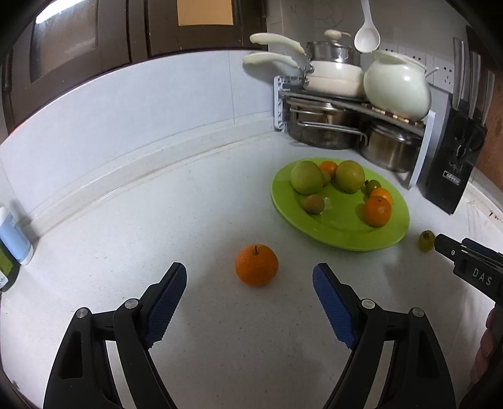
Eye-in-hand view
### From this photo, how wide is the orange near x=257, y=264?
About 4.0 cm

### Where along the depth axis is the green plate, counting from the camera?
About 22.8 cm

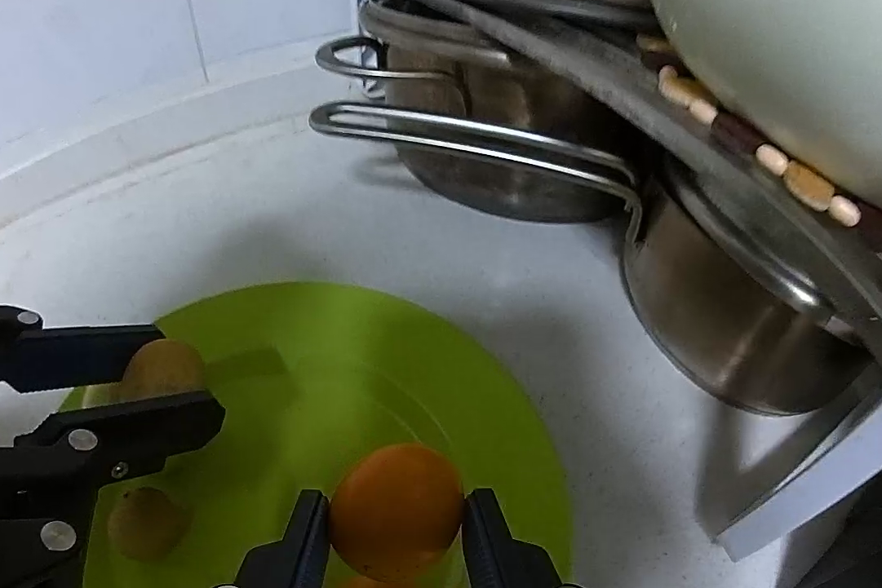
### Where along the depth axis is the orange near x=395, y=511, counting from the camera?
About 10.9 cm

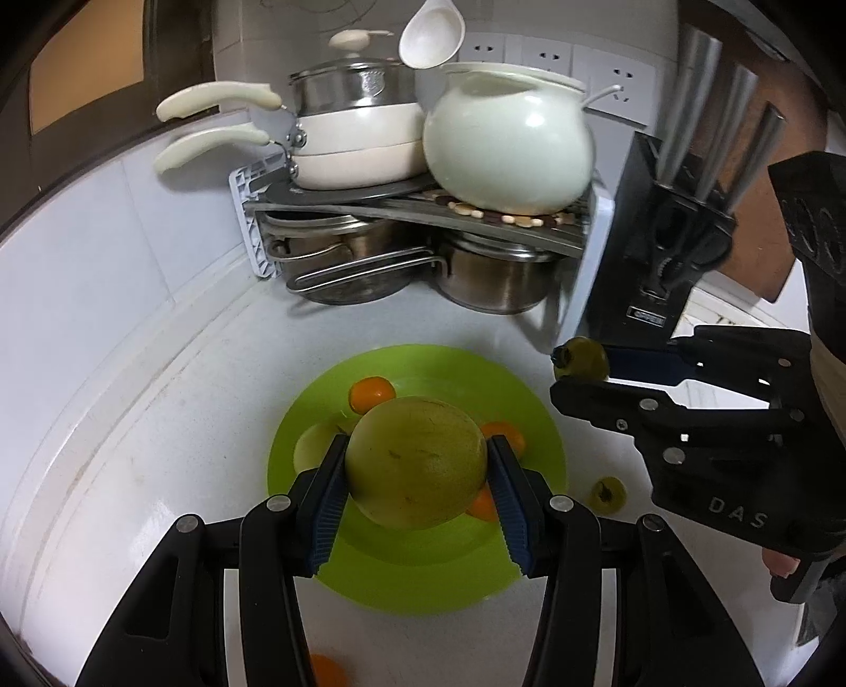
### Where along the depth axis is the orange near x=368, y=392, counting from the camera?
About 24.8 cm

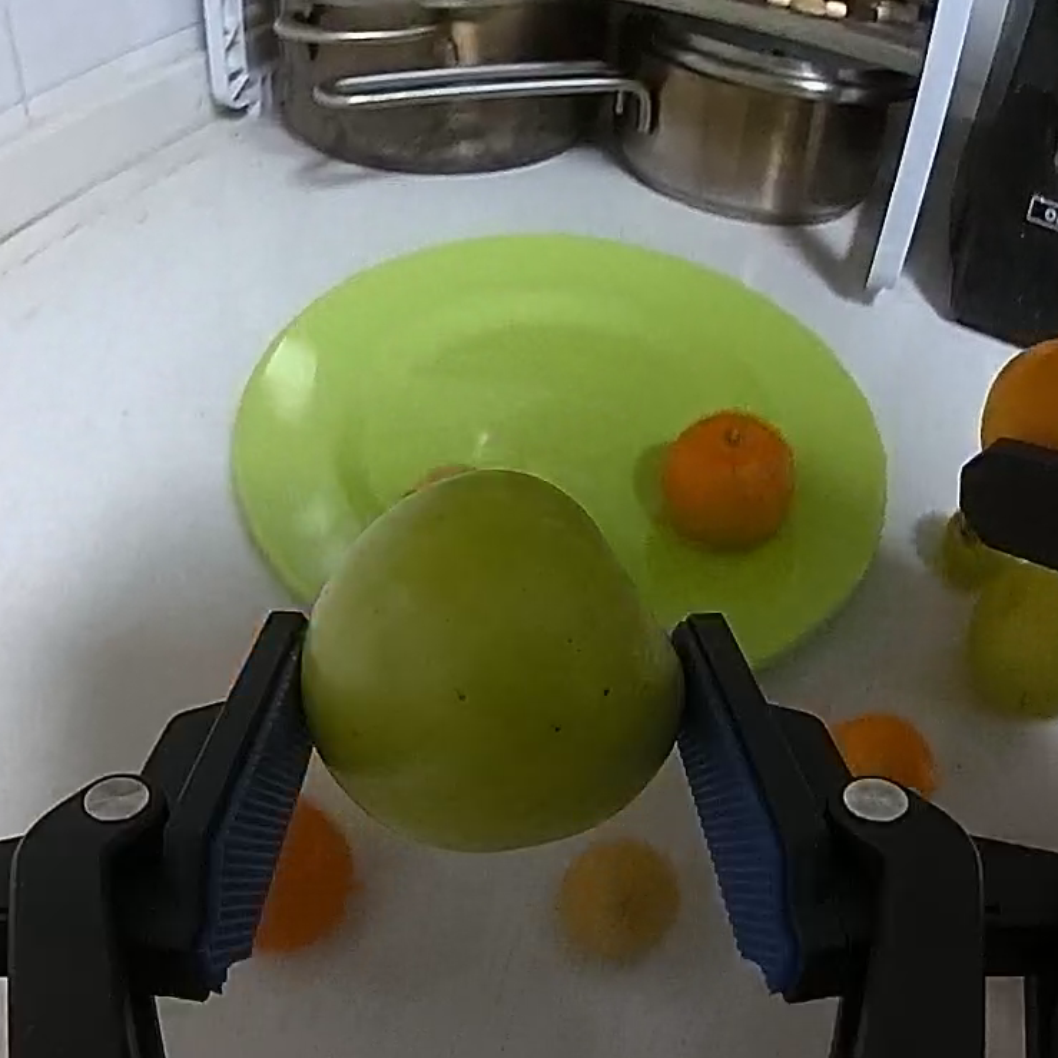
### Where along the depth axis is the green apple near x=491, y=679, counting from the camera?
About 8.9 cm

